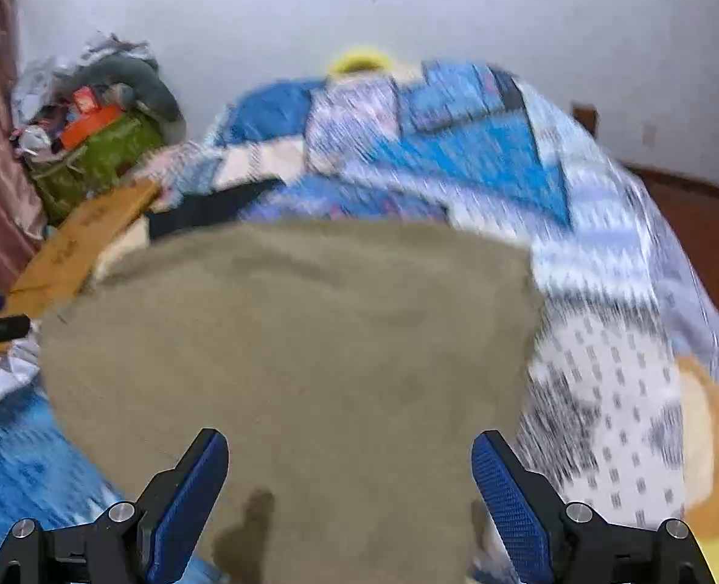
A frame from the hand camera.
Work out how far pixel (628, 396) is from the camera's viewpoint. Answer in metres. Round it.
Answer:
About 0.21 metres.
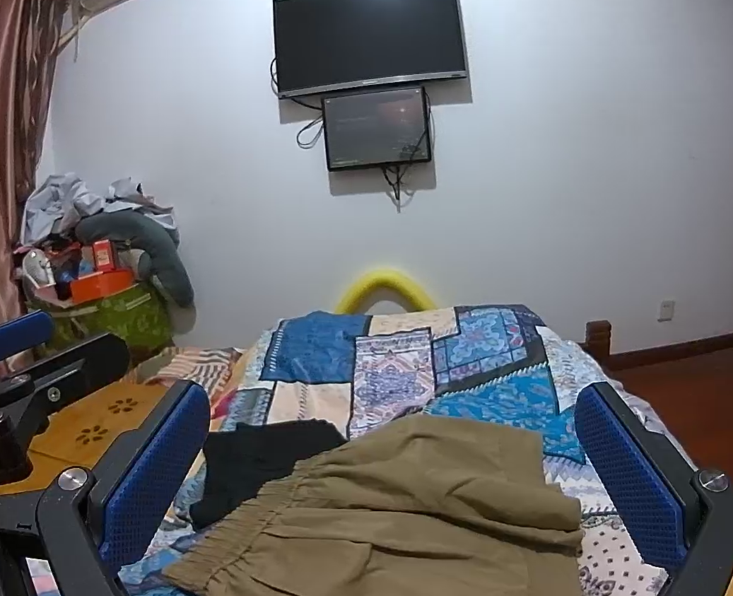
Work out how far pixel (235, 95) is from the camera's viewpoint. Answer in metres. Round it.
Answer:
About 1.63 metres.
